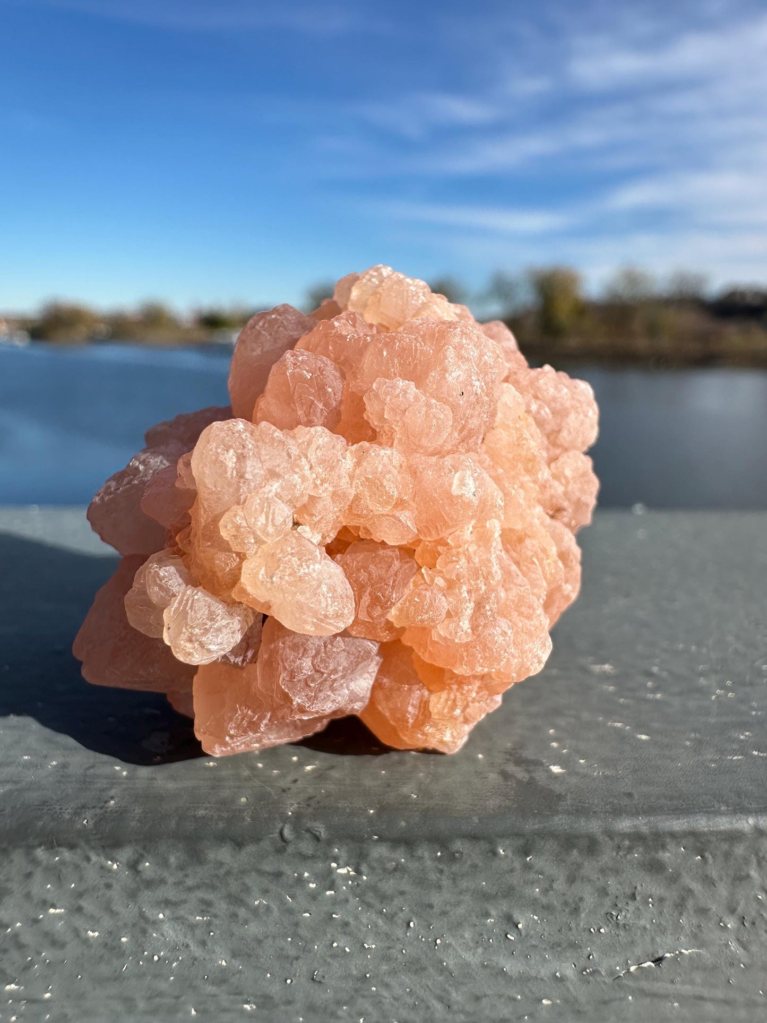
The breadth of the raw mineral specimen seen at column 348, row 528 is about 7cm.
From where the picture was taken, the raw mineral specimen seen at column 348, row 528 is about 13cm away.
